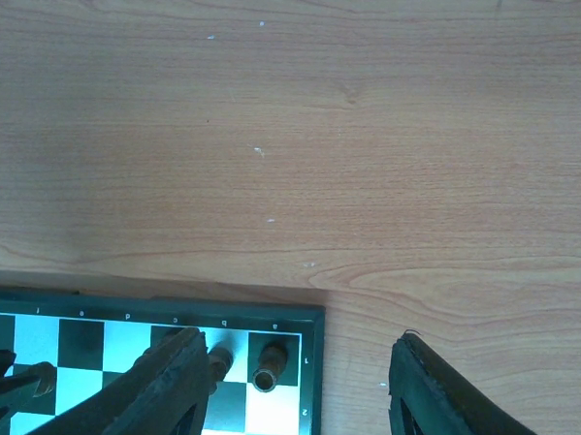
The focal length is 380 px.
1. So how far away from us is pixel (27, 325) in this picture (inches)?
9.9 in
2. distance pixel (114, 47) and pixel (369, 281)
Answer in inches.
9.3 in
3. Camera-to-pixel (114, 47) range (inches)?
10.4 in
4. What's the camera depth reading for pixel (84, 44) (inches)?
10.5 in
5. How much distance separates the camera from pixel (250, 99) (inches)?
9.9 in
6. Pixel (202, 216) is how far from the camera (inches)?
10.0 in
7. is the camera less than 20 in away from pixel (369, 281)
yes
